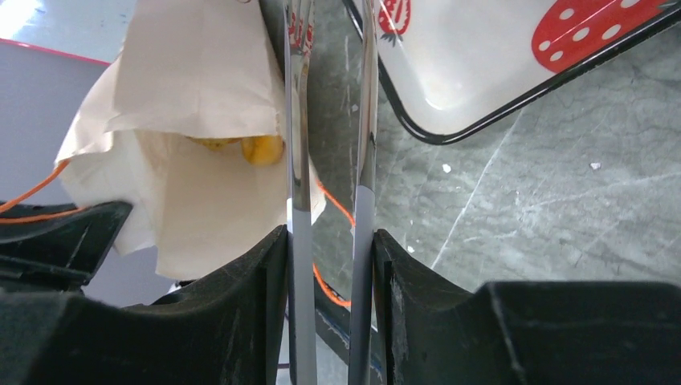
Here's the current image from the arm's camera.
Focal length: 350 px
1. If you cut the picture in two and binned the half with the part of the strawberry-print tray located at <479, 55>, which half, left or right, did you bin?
right
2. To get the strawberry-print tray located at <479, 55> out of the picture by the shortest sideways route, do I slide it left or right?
right
